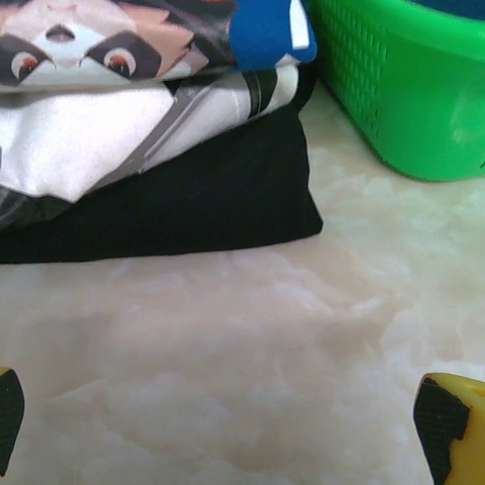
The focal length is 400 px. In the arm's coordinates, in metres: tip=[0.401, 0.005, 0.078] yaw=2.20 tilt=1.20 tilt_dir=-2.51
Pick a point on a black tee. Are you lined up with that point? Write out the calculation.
Black tee: at (191, 202)
Going straight down, the gripper lands at: (216, 464)
Error right in the image ~ -0.013 m
Error up in the image ~ 0.108 m
Image right, in the arm's axes = (cos(yaw), sin(yaw)) = (cos(2.20), sin(2.20)) = (-0.589, 0.808)
Image up, in the arm's axes = (-sin(yaw), cos(yaw)) = (-0.808, -0.589)
Move = error right * image right + error up * image up = -0.013 * (-0.589, 0.808) + 0.108 * (-0.808, -0.589) = (-0.080, -0.074) m
New position = tip + move = (0.401, 0.005) + (-0.080, -0.074) = (0.321, -0.069) m
Distance to move = sqrt((-0.080)**2 + (-0.074)**2) = 0.109 m
Lined up (within 0.02 m)? 0.109 >= 0.02, so no
